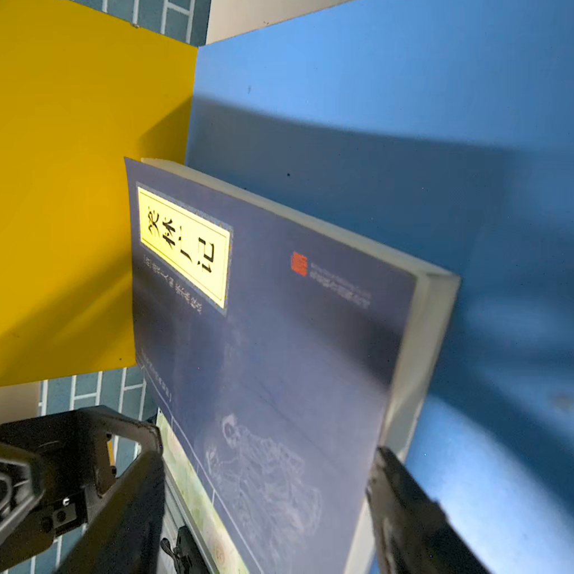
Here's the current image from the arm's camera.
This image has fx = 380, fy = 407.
Q1. Suppose I rotate this shot 90° counterclockwise to make it portrait. Will the yellow label at x=192, y=242 sit higher or lower in the frame than the book at x=290, y=319?
A1. Lower

Q2. Switching sharp focus from the yellow label at x=192, y=242 to the book at x=290, y=319, should the focus distance move nearer or farther?
A2. Nearer

Q3. Suppose the book at x=290, y=319 and the yellow label at x=192, y=242 traded spots. Would the book at x=290, y=319 then be nearer the camera than the yellow label at x=192, y=242?
A3. No

Q4. Which side of the book at x=290, y=319, left or right in the camera view, faces away from the yellow label at x=192, y=242?
A4. Right

